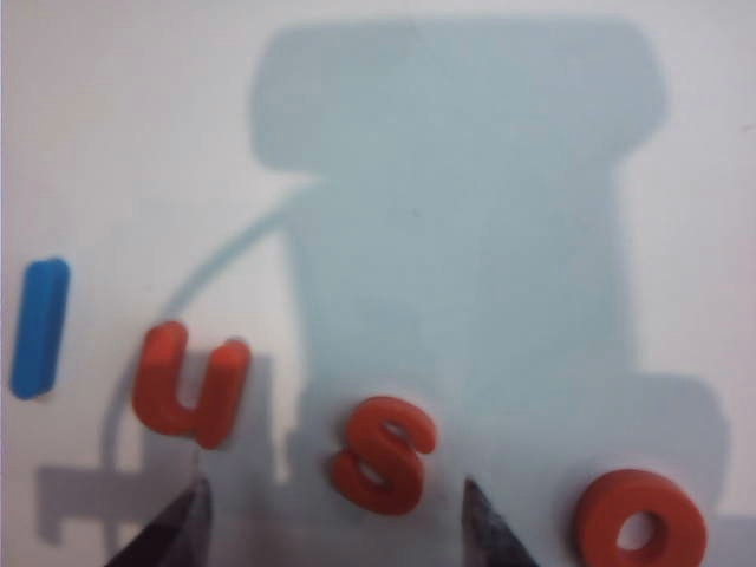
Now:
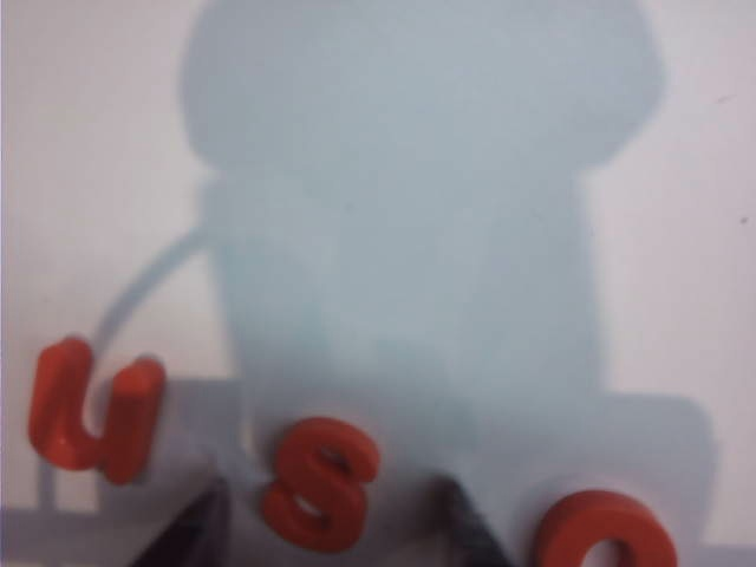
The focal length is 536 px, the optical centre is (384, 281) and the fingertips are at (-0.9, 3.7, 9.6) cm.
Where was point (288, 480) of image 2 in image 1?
[355, 449]
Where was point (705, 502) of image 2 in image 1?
[724, 476]
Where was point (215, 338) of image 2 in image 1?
[292, 323]
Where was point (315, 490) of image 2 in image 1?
[379, 460]
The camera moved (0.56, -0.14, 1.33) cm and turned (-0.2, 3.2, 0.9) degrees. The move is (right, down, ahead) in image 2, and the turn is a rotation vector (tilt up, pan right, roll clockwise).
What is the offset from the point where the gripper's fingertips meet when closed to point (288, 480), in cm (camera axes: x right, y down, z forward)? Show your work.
Match in image 1: (355, 449)
Lens distortion: small
Corrected for the turn = (355, 449) rotated by (0.2, -3.2, -0.9) degrees = (328, 448)
Disparity in x = 328 − 288 = 40 px
Pixels from centre = 328 − 384 = -56 px
Depth = (focal length × move right − pixels from centre × move ahead) ÷ disparity = (536 × 0.56 − (-56) × 1.33) ÷ 40 = (300.16 − (-74.48)) ÷ 40 = 374.64 ÷ 40 = 9.4 cm
Right of the camera = (x − centre x) × depth ÷ focal length = (288 − 384) × 9.4 ÷ 536 = -1.7 cm
Down from the camera = (y − centre y) × depth ÷ focal length = (480 − 281) × 9.4 ÷ 536 = 3.5 cm
From the fingertips = (right, down, depth) − fingertips = (-1.7, 3.5, 9.4) − (-0.9, 3.7, 9.6) = (-0.8, -0.2, -0.2) cm
Would the fingertips close on that exact spot? yes
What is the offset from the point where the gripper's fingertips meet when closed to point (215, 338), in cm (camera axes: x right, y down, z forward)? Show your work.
Match in image 1: (292, 323)
Lens distortion: small
Corrected for the turn = (292, 323) rotated by (0.2, -3.2, -0.9) degrees = (262, 323)
Disparity in x = 262 − 215 = 47 px
Pixels from centre = 262 − 384 = -122 px
Depth = (focal length × move right − pixels from centre × move ahead) ÷ disparity = (536 × 0.56 − (-122) × 1.33) ÷ 47 = (300.16 − (-162.26)) ÷ 47 = 462.42 ÷ 47 = 9.8 cm
Right of the camera = (x − centre x) × depth ÷ focal length = (215 − 384) × 9.8 ÷ 536 = -3.1 cm
Down from the camera = (y − centre y) × depth ÷ focal length = (338 − 281) × 9.8 ÷ 536 = 1.0 cm
From the fingertips = (right, down, depth) − fingertips = (-3.1, 1.0, 9.8) − (-0.9, 3.7, 9.6) = (-2.2, -2.7, 0.2) cm
Would the fingertips close on that exact spot? no
